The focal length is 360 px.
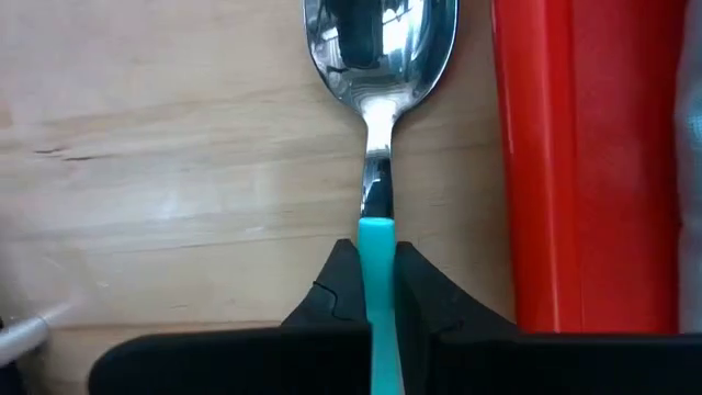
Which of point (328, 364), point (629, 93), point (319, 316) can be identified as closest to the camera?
point (328, 364)

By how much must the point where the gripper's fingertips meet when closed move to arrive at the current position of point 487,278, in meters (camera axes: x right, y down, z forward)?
(0.029, 0.004, -0.006)

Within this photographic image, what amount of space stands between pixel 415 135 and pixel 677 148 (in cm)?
6.3

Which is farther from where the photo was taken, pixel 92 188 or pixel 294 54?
pixel 92 188

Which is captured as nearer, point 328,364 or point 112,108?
point 328,364

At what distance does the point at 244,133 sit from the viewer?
10.6cm

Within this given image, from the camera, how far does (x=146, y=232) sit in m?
0.120

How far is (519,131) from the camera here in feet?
0.286

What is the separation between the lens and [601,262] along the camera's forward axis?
95mm

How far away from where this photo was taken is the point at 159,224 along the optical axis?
0.119 metres

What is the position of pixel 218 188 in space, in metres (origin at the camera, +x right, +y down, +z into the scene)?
(-0.042, -0.004, 0.112)

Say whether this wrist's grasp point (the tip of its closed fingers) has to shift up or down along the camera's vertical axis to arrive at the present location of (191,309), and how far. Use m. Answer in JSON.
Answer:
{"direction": "down", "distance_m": 0.020}

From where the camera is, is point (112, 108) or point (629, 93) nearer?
point (629, 93)

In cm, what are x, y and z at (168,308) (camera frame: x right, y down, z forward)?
(-6.6, 3.9, 12.6)

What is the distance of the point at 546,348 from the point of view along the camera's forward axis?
3.6 centimetres

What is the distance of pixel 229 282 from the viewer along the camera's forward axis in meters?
0.120

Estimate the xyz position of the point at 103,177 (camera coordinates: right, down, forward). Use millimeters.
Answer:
(-83, -8, 118)

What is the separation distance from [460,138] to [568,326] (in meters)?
0.060

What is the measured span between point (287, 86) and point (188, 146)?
3.8 centimetres

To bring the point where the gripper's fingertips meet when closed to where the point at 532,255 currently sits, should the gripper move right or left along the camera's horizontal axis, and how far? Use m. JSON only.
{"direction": "right", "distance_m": 0.037}

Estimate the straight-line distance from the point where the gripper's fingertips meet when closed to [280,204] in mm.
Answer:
37

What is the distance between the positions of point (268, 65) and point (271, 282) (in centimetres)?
6.7

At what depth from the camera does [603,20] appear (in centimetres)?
8.5

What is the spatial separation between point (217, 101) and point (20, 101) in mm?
70

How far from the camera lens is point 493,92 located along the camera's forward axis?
3.66 inches

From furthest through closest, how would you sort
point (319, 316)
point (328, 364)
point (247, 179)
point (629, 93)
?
point (247, 179)
point (629, 93)
point (319, 316)
point (328, 364)
